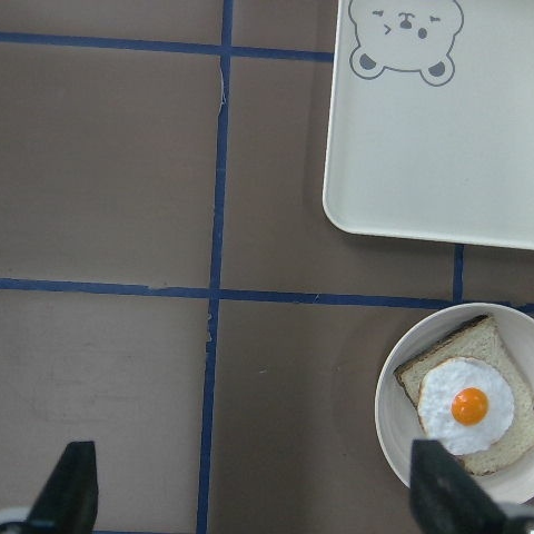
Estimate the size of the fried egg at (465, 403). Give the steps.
Physical span ≈ 8.9 cm
Edges: (465, 357), (465, 453)
Span in the image = 453 - 357 = 96 px
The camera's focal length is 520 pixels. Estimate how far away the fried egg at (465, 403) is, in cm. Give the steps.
Distance from the camera = focal length × physical span / span in the image = 520 × 8.9 / 96 = 48.2 cm
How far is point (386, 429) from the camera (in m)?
0.48
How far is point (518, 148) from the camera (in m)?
0.51
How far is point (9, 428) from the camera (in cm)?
49.3
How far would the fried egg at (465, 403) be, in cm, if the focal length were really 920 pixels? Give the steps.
Distance from the camera = focal length × physical span / span in the image = 920 × 8.9 / 96 = 85.3 cm
